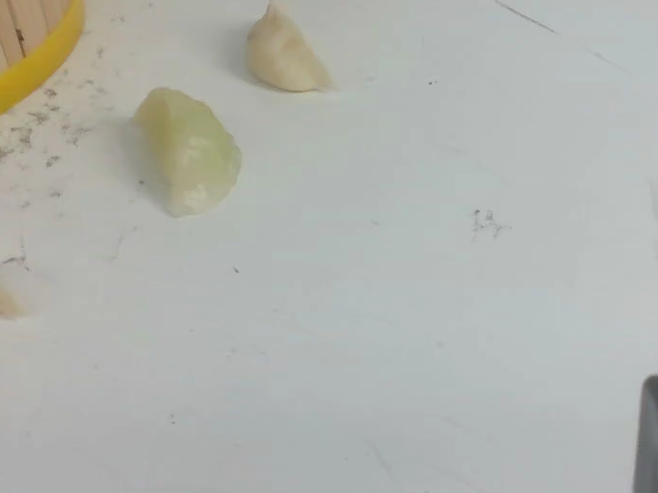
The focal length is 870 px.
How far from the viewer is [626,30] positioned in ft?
1.330

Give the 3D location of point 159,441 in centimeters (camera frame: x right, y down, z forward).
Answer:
(-4.7, 5.5, 25.4)

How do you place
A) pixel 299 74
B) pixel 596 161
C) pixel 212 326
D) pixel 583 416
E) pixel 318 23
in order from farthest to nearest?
pixel 318 23 → pixel 299 74 → pixel 596 161 → pixel 212 326 → pixel 583 416

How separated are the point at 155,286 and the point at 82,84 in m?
0.128

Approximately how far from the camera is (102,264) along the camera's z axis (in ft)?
1.004

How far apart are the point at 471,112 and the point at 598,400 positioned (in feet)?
0.492

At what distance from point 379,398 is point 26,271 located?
129mm

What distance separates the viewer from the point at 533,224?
0.311 m

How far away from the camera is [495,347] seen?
271 millimetres

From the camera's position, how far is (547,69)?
384mm

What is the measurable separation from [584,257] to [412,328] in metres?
0.069

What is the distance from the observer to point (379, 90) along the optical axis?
1.230 ft

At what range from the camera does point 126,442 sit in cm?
25.4

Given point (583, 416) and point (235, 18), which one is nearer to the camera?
point (583, 416)

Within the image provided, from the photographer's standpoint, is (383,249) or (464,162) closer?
(383,249)

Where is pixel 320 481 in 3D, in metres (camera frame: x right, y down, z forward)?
(-0.002, 0.064, 0.241)

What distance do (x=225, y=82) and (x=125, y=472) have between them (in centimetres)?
19.1

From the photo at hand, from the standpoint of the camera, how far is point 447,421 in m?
0.252

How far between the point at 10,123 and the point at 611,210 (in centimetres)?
24.0

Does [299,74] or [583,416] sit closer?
[583,416]

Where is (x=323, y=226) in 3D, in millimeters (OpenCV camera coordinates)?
(-2, -7, 314)

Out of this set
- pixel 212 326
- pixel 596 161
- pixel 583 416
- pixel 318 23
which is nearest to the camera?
pixel 583 416

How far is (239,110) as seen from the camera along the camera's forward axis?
36.8 centimetres
